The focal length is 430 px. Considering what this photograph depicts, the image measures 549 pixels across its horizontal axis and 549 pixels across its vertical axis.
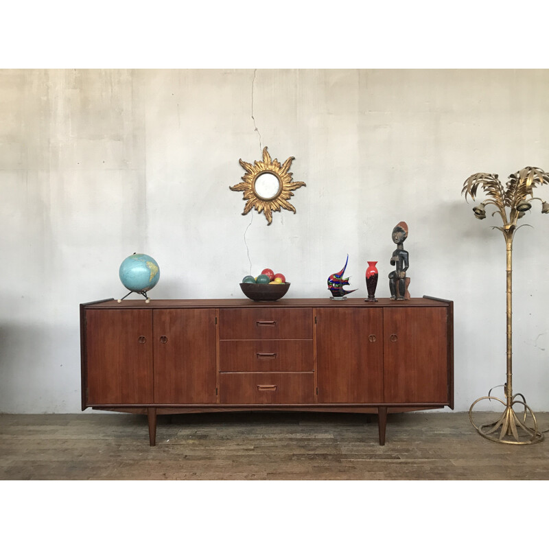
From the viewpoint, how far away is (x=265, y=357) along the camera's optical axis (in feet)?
9.73

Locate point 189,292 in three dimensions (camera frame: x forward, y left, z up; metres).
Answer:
(3.69, 0.72, -0.16)

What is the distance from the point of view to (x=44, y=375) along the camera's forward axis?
3.70 meters

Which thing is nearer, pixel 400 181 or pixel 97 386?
pixel 97 386

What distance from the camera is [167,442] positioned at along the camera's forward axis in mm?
3070

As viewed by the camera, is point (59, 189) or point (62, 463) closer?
point (62, 463)

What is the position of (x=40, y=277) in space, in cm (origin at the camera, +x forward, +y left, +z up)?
(371, 201, -3)

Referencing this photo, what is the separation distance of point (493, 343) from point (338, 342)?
158 centimetres

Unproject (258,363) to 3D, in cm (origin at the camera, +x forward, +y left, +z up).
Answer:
(297, 11, -61)

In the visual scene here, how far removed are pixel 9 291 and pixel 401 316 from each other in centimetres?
324

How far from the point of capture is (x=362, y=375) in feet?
9.69

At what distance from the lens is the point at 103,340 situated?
2971 mm

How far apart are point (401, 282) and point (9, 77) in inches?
144

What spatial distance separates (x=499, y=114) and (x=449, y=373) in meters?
2.23

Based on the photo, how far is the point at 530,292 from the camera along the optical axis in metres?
3.62

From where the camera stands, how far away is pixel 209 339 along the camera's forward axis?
9.77 feet

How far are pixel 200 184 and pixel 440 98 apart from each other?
7.07 ft

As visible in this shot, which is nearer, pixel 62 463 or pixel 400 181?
pixel 62 463

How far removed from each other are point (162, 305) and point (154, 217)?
1.00m

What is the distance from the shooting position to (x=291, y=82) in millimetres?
3639

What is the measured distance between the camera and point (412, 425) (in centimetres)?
335
